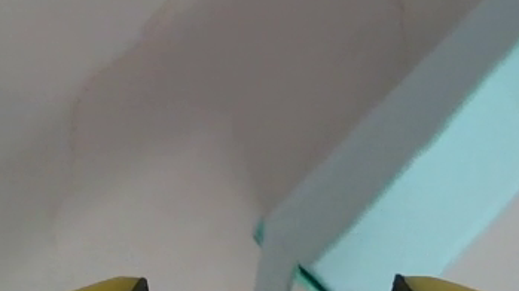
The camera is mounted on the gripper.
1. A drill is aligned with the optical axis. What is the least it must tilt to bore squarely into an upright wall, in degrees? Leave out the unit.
82
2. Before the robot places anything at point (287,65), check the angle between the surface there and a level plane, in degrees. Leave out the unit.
0
